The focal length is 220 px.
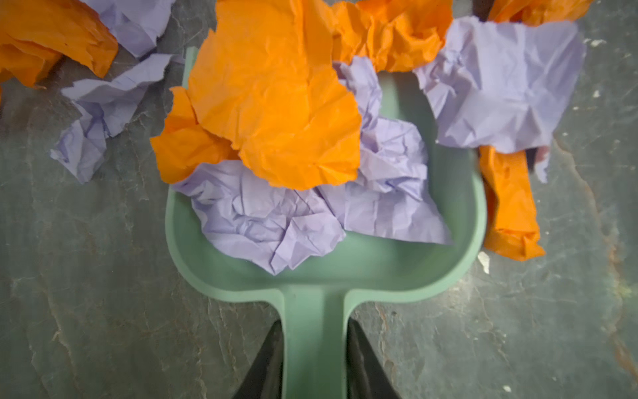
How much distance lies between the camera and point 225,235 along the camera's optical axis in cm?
10.6

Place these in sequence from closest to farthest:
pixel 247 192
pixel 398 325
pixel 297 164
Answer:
pixel 297 164 < pixel 247 192 < pixel 398 325

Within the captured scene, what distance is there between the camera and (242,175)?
0.103 m

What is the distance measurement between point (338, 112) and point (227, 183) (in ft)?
0.188

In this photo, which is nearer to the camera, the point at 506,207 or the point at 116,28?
the point at 506,207

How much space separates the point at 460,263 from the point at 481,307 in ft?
0.202

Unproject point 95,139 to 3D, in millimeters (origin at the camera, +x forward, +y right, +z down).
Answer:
(128, -128, -34)

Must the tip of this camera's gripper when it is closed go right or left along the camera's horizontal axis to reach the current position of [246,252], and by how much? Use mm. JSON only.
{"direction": "left", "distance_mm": 33}

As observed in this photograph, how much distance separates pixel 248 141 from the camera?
0.271 feet

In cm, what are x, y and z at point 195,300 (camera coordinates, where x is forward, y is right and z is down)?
(13.1, -7.2, 5.4)

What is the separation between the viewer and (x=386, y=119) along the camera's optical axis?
10.5 cm

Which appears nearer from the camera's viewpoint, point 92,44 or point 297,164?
point 297,164

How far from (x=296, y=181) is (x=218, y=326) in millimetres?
103

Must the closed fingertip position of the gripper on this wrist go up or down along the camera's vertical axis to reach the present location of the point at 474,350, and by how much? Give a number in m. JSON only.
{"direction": "down", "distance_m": 0.025}

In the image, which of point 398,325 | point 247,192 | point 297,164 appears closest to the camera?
point 297,164

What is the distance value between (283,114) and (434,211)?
8.1cm

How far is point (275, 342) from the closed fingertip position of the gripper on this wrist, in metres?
0.022

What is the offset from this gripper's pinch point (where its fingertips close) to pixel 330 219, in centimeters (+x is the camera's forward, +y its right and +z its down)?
(1.8, 0.8, -4.3)

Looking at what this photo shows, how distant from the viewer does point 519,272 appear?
122 millimetres

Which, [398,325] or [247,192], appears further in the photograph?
[398,325]

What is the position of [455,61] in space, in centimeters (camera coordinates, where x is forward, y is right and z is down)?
(10.4, 6.4, -6.2)

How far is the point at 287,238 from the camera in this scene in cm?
10.9

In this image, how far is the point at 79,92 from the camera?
0.111 meters

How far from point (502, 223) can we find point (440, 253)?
0.030m

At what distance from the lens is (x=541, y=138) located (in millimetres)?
86

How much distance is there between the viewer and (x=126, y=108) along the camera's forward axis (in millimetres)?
137

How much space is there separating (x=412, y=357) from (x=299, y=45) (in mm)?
156
